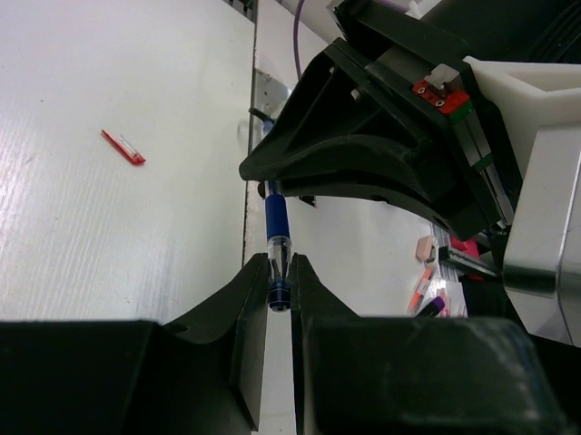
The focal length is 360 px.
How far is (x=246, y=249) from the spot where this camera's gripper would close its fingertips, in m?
0.300

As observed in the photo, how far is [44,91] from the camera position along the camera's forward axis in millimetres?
340

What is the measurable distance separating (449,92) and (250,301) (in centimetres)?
7.9

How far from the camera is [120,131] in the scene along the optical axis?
380mm

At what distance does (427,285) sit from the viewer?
71.9 cm

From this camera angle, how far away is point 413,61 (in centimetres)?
11.4

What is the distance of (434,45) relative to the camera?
106mm

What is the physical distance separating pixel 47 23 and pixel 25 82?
0.080m

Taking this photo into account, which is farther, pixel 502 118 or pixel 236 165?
pixel 236 165

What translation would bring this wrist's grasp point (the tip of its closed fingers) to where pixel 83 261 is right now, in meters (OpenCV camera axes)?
(-0.183, 0.021, 0.168)

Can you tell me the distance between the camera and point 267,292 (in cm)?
13.0

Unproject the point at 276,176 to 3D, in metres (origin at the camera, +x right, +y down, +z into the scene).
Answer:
(-0.009, -0.021, 0.180)

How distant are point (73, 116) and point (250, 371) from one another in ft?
1.184

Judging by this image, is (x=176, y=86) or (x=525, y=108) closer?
(x=525, y=108)

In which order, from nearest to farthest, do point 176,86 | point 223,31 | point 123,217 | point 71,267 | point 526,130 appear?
point 526,130, point 71,267, point 123,217, point 176,86, point 223,31

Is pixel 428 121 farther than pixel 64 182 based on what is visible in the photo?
No

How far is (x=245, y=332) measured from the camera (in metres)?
0.084

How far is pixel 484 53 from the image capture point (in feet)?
0.383

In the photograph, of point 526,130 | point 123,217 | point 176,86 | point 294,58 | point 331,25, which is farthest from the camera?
point 331,25

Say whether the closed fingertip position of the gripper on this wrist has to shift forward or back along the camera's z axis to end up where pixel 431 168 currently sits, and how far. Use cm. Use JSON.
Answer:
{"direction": "back", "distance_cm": 4.1}

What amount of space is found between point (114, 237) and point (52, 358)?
34.5 centimetres

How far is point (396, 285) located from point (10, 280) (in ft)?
1.831

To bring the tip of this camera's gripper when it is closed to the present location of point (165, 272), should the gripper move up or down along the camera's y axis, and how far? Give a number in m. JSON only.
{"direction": "down", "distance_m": 0.038}

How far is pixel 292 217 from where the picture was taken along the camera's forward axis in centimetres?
51.4

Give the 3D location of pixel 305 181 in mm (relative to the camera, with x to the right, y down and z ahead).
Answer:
(6, -18, 180)

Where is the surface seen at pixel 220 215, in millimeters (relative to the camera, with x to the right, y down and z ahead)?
(-90, -3, 435)

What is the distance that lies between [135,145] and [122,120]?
0.031 m
